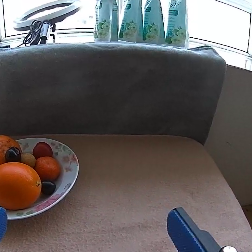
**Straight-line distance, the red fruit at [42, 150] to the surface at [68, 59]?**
15.8 cm

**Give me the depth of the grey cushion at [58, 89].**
33.3 cm

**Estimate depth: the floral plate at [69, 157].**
30.4 cm

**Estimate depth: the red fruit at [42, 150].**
30.0 cm

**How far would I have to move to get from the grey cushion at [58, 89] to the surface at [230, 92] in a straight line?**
34.7 cm

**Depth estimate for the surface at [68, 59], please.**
31.5 cm

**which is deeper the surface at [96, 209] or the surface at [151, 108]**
the surface at [151, 108]

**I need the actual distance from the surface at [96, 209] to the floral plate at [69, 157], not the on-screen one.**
9.5 cm

